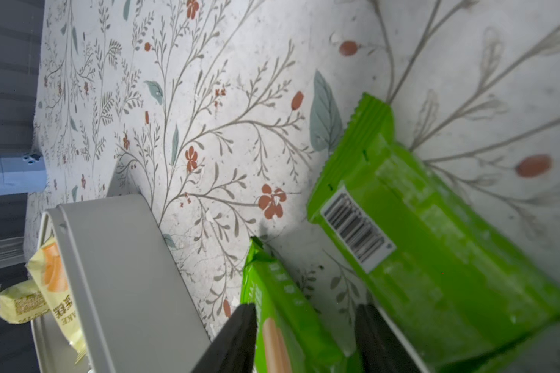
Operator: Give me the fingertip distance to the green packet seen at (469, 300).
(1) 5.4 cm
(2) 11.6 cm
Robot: (1)
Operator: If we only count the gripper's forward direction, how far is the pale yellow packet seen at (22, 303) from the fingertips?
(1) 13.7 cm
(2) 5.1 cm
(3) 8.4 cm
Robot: (3)
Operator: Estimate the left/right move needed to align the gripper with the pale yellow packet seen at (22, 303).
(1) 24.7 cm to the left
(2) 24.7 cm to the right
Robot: (1)
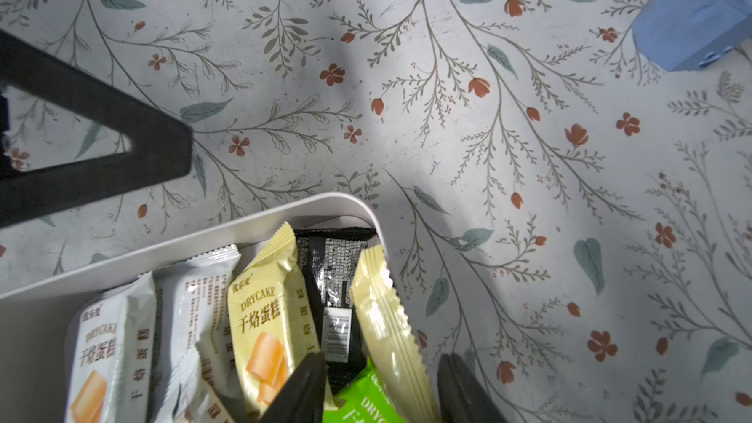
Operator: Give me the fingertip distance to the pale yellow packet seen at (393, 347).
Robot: 0.6 cm.
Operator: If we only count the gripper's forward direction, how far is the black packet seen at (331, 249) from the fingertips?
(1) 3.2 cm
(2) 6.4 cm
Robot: (2)
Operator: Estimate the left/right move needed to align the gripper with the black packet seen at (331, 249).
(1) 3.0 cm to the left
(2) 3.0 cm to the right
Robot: (1)
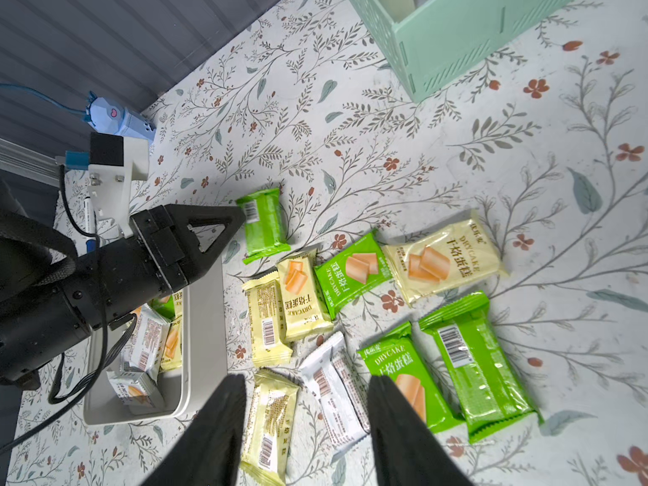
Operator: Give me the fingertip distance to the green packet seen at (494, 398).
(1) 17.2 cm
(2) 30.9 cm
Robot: (1)
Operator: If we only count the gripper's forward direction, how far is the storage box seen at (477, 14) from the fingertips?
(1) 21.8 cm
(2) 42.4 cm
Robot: (1)
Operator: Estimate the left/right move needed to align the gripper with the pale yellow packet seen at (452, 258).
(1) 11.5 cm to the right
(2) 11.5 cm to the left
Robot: (1)
